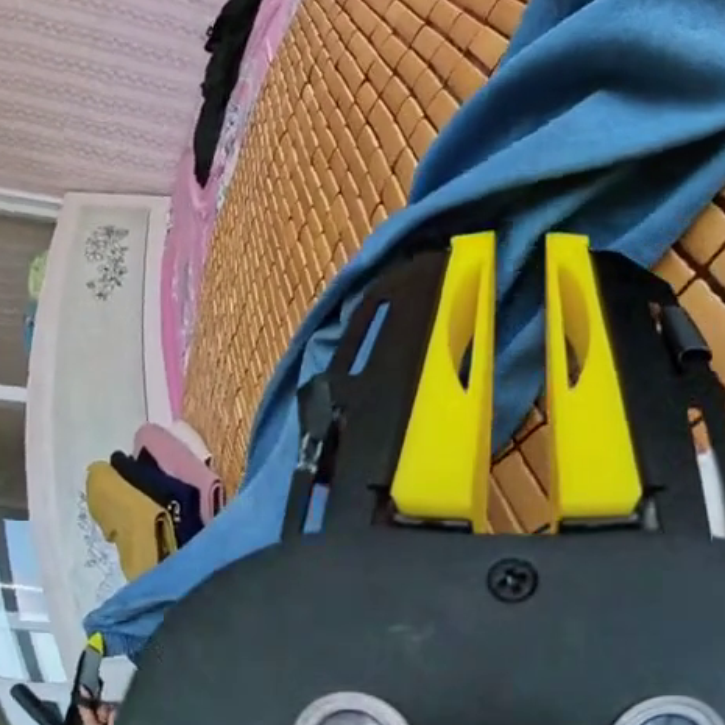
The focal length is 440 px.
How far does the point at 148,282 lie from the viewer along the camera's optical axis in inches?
67.81

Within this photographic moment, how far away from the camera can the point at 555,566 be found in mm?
50

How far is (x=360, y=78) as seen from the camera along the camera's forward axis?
34.3 cm

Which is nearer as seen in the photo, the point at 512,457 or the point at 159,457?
the point at 512,457

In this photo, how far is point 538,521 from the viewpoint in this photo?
196 millimetres

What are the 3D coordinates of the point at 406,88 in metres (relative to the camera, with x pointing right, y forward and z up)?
(0.022, 0.284, 0.200)

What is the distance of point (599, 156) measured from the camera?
0.388 ft

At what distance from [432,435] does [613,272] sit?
55 mm

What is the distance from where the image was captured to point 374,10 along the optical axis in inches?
13.09

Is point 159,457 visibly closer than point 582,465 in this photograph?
No

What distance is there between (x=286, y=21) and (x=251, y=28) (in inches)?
14.80

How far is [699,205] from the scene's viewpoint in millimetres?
110

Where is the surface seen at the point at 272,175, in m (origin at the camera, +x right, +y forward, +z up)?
(-0.131, 0.556, 0.235)

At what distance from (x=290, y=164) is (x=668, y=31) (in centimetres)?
46.5

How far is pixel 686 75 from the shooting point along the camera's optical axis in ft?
0.30

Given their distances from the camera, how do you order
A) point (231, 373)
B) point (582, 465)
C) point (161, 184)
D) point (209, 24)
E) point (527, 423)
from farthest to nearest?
1. point (161, 184)
2. point (209, 24)
3. point (231, 373)
4. point (527, 423)
5. point (582, 465)

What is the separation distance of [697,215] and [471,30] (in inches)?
7.68

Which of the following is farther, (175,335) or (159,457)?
(175,335)

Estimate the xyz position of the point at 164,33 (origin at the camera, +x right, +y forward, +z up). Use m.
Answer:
(-0.870, 1.343, 1.131)

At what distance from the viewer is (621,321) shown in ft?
0.25

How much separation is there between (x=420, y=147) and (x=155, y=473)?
0.93 meters

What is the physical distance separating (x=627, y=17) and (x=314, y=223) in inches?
14.34

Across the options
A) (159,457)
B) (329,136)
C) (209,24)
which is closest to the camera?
(329,136)
